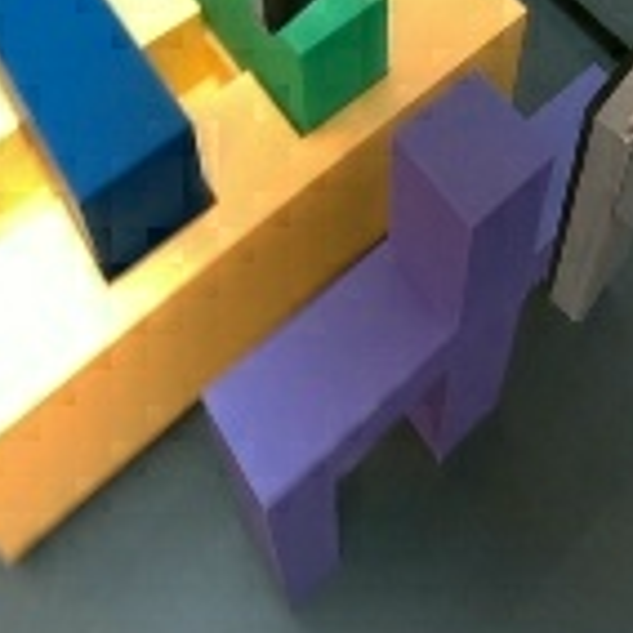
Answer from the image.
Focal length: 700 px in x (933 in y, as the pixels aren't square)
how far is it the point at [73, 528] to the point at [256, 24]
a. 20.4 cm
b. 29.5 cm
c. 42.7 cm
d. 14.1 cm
d
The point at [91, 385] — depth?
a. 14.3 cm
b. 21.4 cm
b
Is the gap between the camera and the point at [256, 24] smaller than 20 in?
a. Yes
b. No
a
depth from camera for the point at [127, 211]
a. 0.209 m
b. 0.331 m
a
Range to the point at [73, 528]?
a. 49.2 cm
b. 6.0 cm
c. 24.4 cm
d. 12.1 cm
c
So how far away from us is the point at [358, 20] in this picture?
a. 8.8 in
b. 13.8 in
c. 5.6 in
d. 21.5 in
a
